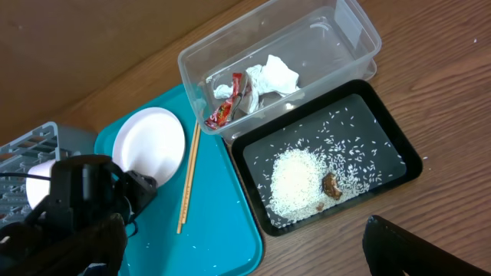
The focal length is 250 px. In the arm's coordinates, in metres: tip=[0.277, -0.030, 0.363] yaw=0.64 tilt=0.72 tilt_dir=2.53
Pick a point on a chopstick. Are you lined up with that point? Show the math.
Chopstick: pixel (189, 175)
Going straight down, the gripper lands at: (300, 206)
Error right in the picture ~ -0.221 m
Error up in the picture ~ 0.060 m
Picture right, in the arm's axes = (cos(yaw), sin(yaw)) = (cos(0.64), sin(0.64)) = (0.802, 0.597)
Picture up, in the arm's axes = (-sin(yaw), cos(yaw)) = (-0.597, 0.802)
Move = error right * picture right + error up * picture up = -0.221 * (0.802, 0.597) + 0.060 * (-0.597, 0.802) = (-0.213, -0.084) m
Target = tip + move = (0.277, -0.030) + (-0.213, -0.084) = (0.064, -0.114) m
Length of the move = sqrt((-0.213)**2 + (-0.084)**2) = 0.229 m
Lined up (within 0.02 m)? 0.229 >= 0.02, so no
